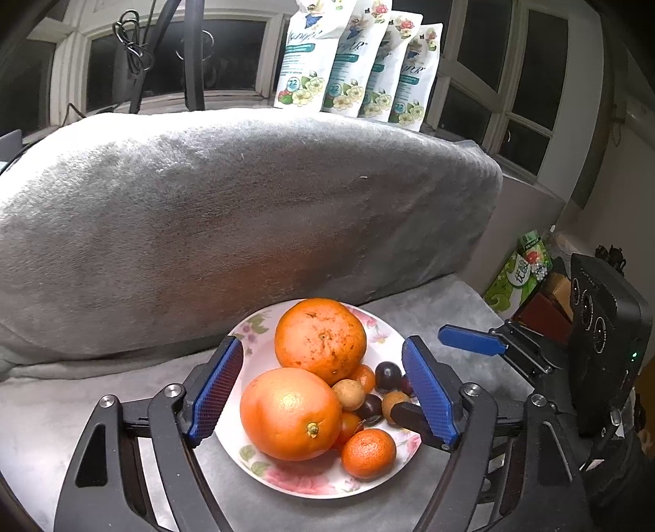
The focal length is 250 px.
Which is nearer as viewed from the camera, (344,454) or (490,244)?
(344,454)

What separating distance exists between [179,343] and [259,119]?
193 millimetres

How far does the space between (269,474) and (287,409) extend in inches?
2.35

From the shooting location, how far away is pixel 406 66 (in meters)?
0.308

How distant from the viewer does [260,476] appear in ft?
0.386

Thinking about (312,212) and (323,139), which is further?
(312,212)

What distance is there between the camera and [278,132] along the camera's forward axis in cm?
13.3

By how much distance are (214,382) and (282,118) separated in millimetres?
151

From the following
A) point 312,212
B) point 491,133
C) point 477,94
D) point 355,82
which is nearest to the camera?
point 312,212

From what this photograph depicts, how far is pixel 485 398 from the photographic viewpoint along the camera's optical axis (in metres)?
0.066

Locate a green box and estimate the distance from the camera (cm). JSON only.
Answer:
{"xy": [520, 270], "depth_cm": 53.6}

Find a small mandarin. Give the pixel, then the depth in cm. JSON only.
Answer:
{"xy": [369, 448], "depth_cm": 12.4}

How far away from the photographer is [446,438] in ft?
0.202

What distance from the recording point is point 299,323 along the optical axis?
0.601ft

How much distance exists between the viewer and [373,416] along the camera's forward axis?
174 mm

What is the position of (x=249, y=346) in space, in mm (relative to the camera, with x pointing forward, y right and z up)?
(204, -63, -64)

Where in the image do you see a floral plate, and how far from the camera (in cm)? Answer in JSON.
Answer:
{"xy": [383, 327], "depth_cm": 23.5}

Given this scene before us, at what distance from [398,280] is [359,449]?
0.691 ft

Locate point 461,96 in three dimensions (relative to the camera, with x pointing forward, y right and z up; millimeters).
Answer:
(1031, 803, 1019)

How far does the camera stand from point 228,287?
174 millimetres
